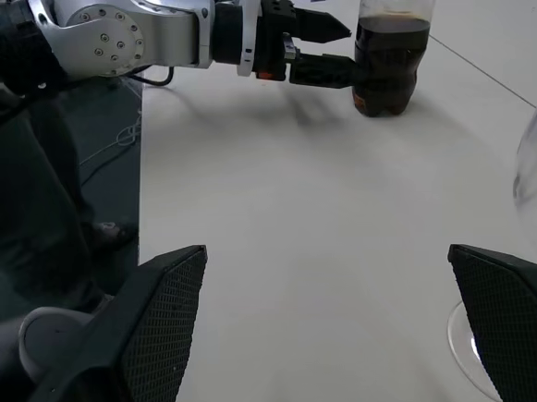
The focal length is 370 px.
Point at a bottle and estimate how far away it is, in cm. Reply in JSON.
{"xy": [393, 27], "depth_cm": 30.5}
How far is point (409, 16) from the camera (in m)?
0.303
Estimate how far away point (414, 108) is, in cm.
38.7
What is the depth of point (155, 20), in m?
0.286
